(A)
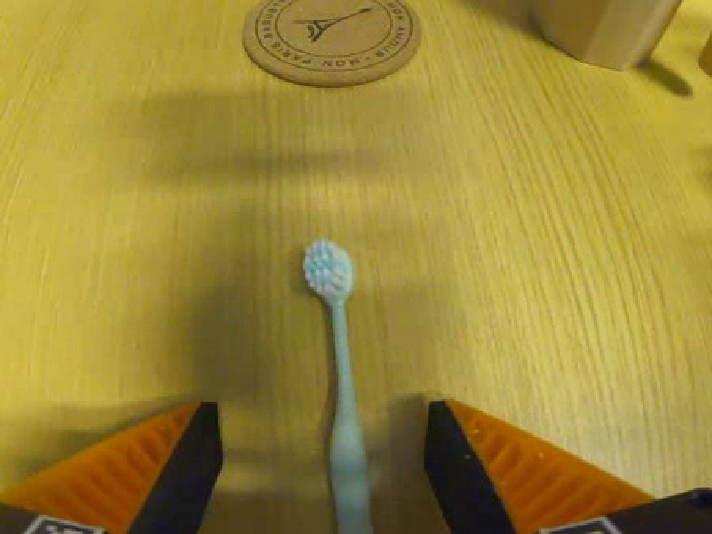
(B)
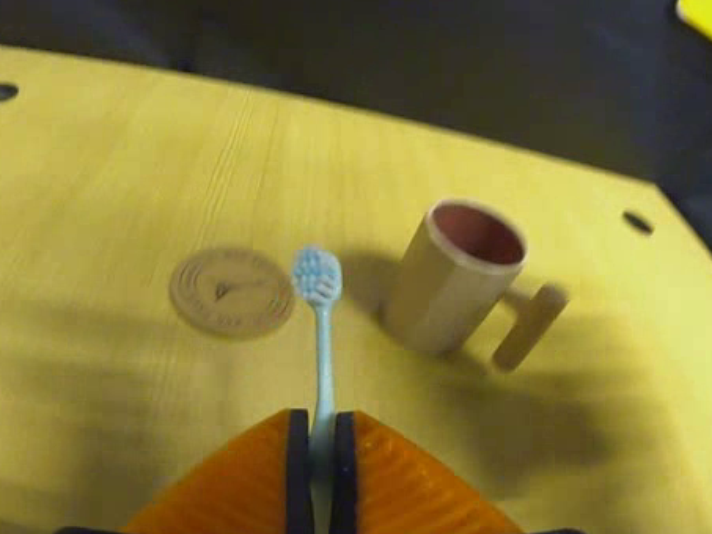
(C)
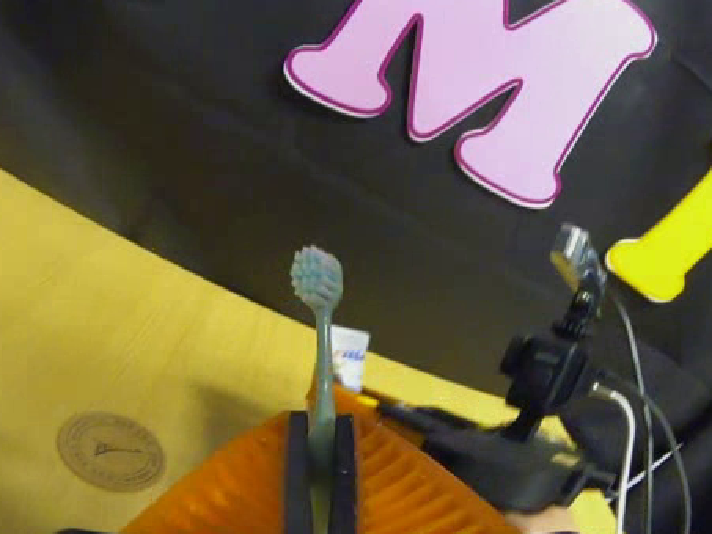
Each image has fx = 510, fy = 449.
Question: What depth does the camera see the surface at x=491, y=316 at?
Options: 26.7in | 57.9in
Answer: 26.7in

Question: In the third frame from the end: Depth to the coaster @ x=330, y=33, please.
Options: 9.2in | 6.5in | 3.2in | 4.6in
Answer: 9.2in

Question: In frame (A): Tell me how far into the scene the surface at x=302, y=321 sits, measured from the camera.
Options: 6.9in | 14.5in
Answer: 6.9in

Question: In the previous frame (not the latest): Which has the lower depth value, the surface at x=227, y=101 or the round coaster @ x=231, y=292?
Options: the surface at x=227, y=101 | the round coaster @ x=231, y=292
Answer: the round coaster @ x=231, y=292

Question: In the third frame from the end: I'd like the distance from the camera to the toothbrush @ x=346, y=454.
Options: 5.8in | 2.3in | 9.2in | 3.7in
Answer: 5.8in

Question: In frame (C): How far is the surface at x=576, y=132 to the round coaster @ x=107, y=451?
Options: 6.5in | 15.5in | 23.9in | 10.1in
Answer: 23.9in

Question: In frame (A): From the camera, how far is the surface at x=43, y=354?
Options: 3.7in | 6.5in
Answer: 6.5in

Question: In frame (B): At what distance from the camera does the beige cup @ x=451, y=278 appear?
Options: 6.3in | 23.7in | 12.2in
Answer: 12.2in

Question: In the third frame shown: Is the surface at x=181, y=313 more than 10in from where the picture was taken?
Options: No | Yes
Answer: Yes

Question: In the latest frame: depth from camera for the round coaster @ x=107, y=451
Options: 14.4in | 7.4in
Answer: 14.4in

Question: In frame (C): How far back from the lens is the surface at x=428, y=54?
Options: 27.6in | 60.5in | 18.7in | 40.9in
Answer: 18.7in

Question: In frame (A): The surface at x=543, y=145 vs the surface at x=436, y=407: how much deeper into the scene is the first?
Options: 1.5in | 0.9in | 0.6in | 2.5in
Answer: 2.5in

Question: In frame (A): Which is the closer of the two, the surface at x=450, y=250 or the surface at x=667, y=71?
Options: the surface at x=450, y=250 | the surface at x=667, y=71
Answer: the surface at x=450, y=250

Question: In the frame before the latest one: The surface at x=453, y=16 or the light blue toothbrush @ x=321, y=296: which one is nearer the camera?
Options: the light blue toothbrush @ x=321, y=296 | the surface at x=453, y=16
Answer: the light blue toothbrush @ x=321, y=296

